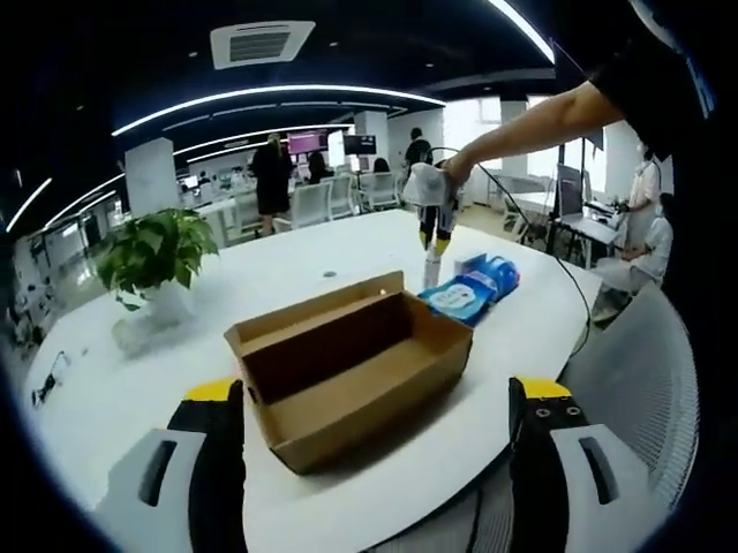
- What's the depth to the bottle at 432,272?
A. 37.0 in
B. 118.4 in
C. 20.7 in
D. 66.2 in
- C. 20.7 in
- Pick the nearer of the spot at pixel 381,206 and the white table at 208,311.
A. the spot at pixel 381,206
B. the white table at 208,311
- B. the white table at 208,311
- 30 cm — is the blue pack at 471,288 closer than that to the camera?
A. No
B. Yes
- A. No
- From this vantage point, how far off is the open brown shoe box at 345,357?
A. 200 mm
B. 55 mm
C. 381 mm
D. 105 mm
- C. 381 mm
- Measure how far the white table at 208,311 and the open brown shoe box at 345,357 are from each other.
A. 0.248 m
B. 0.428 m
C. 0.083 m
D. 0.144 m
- B. 0.428 m
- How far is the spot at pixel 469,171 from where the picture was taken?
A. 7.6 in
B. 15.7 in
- B. 15.7 in
